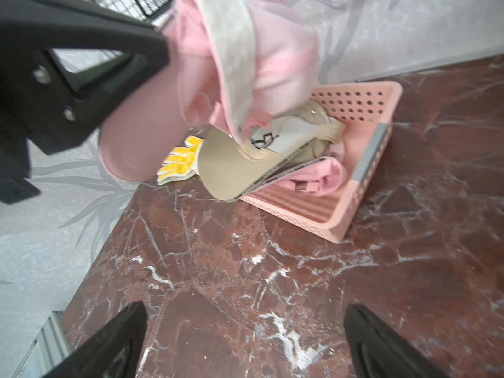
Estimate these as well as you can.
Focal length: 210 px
Operator: A puck slides from the silver rivet near (41, 75) horizontally toward the right border of the image. Will it go over the image's central vertical line?
Robot: yes
Operator: To push the silver rivet near (41, 75) away from the gripper, which side of it should your hand go on, right or left, as seen from the camera?
Robot: right
